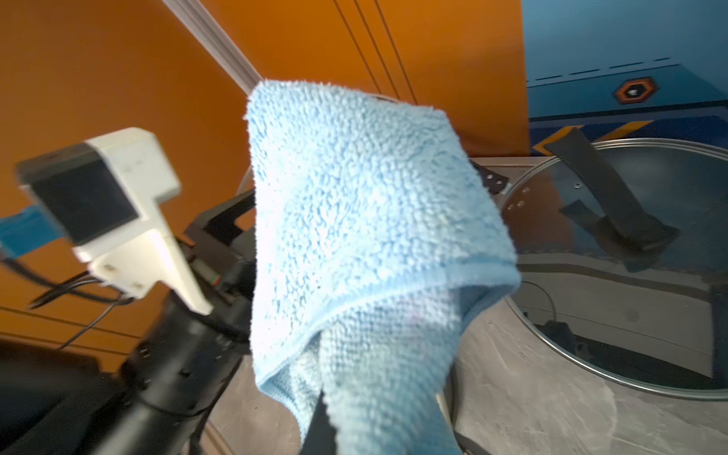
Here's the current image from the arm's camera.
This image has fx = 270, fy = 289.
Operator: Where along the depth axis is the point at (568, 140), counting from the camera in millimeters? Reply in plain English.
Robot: The point at (568, 140) is at a depth of 356 millimetres.
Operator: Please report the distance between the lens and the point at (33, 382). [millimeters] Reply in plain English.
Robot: The camera sees the point at (33, 382) at a depth of 115 millimetres.
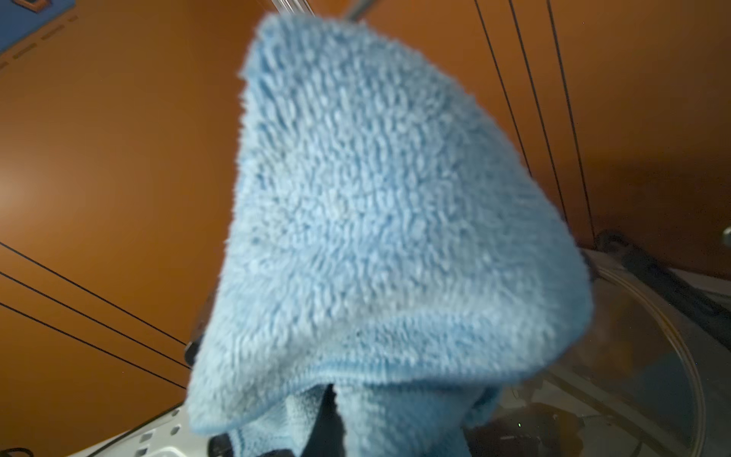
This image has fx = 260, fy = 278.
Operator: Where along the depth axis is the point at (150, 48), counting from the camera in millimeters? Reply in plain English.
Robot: The point at (150, 48) is at a depth of 448 millimetres.
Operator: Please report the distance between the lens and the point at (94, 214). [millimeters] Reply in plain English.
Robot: The camera sees the point at (94, 214) at a depth of 446 millimetres.
